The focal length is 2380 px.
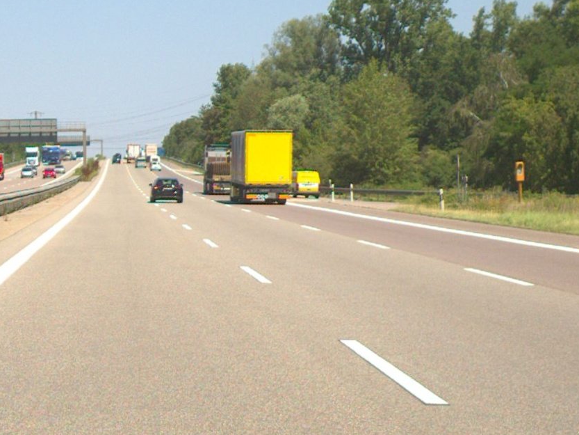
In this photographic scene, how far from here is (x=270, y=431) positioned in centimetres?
1412

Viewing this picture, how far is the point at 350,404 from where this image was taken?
15.9 metres

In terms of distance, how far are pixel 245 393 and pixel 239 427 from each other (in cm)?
199

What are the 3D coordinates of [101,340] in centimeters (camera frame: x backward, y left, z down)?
(-2128, 168, 110)

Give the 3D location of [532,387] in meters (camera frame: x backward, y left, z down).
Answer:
(-17.44, -1.76, 1.22)

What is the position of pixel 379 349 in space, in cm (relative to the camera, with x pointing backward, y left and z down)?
(-2083, -78, 114)

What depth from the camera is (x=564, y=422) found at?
14842mm

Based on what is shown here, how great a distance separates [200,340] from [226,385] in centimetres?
433

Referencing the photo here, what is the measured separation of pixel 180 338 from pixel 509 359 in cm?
336

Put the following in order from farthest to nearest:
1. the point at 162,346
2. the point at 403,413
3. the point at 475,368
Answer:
the point at 162,346
the point at 475,368
the point at 403,413

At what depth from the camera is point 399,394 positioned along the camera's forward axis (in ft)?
54.4

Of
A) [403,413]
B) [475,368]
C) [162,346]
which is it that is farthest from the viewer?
[162,346]

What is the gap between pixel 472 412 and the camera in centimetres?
1544

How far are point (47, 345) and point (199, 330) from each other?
2513 millimetres

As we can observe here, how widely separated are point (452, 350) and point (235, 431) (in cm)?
689

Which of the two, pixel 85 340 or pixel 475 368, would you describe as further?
pixel 85 340

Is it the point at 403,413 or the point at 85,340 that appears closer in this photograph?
the point at 403,413

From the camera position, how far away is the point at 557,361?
19.9m

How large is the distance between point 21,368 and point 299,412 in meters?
3.81

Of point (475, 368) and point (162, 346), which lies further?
point (162, 346)

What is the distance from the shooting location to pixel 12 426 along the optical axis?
14.3 metres

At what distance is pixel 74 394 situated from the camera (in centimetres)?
1628

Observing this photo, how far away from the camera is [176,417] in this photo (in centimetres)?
1498
